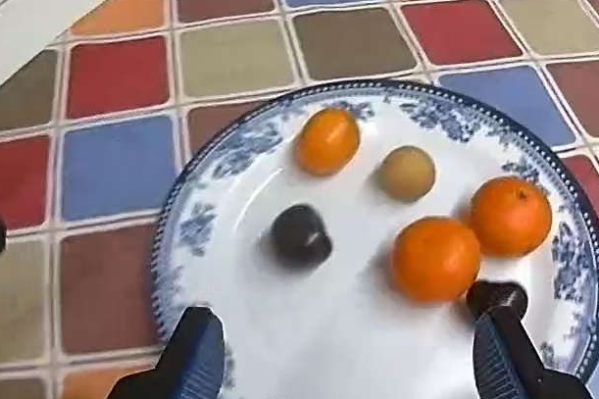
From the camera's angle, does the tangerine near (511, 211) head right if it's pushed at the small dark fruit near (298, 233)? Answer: No.
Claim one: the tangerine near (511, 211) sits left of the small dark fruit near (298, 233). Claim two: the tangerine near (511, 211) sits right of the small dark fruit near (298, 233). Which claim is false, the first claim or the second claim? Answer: The first claim.
